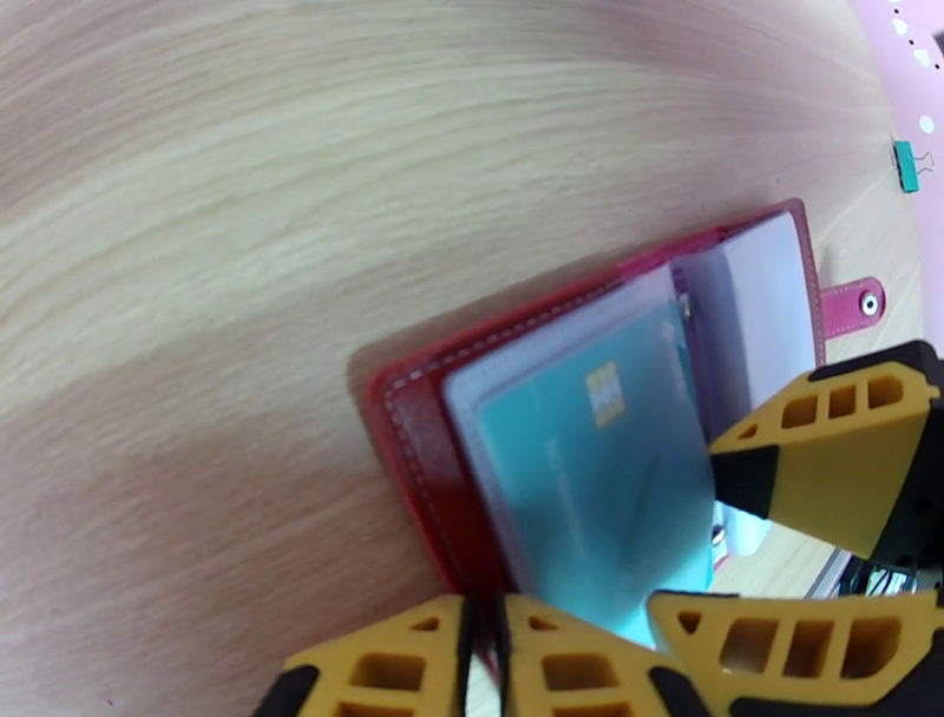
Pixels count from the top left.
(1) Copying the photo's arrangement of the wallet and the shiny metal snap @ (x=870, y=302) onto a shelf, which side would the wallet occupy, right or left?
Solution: left
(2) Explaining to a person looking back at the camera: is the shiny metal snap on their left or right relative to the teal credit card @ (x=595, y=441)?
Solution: left
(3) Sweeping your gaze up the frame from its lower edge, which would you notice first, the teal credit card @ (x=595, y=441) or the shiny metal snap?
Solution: the teal credit card
